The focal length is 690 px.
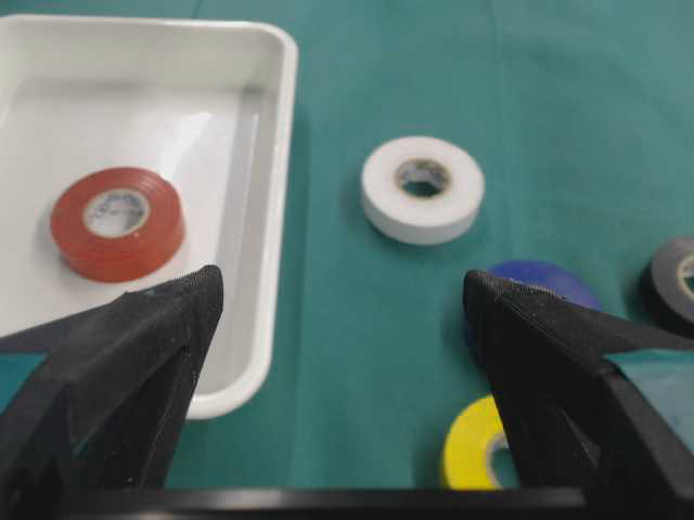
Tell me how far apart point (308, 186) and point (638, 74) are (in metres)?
0.281

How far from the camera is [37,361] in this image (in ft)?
0.316

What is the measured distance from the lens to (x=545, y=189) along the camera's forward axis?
0.454m

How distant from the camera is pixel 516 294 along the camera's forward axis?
13.7 centimetres

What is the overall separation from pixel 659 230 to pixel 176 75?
345mm

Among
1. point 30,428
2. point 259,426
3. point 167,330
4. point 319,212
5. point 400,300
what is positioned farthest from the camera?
point 319,212

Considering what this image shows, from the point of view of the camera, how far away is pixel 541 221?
43.7 centimetres

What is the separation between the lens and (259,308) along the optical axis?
344 millimetres

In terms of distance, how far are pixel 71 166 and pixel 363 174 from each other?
7.50 inches

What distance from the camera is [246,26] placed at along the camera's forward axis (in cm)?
47.4

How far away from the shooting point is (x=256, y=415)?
35.2 centimetres

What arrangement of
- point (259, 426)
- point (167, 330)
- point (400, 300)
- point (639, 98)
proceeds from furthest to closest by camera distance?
point (639, 98), point (400, 300), point (259, 426), point (167, 330)

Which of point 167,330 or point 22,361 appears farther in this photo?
point 167,330

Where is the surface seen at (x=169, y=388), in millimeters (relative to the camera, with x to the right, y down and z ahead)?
(-33, 26, 136)

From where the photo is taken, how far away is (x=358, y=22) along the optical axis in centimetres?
55.3

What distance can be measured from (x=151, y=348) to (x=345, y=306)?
279mm

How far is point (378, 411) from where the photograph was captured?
356 millimetres

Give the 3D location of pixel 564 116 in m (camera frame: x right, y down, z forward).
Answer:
(0.164, -0.100, 0.497)

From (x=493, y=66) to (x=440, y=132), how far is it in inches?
3.46

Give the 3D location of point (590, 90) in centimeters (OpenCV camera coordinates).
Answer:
(19.0, -12.3, 51.5)

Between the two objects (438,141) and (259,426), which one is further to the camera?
(438,141)

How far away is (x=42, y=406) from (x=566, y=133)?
1.501 feet
